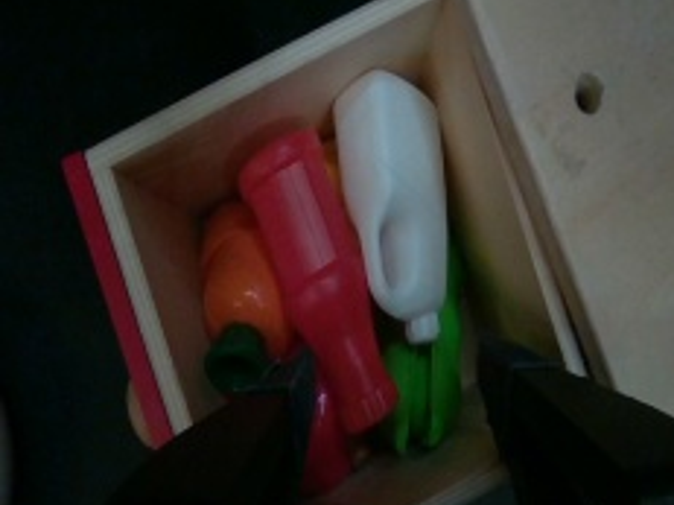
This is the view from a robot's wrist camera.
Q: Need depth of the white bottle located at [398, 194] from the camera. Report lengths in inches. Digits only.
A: 5.9
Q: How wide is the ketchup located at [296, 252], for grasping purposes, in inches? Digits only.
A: 1.0
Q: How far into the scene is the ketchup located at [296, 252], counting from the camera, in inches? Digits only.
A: 5.7
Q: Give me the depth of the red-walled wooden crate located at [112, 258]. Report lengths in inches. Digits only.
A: 5.0
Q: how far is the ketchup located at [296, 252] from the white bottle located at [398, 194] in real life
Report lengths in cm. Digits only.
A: 3.6
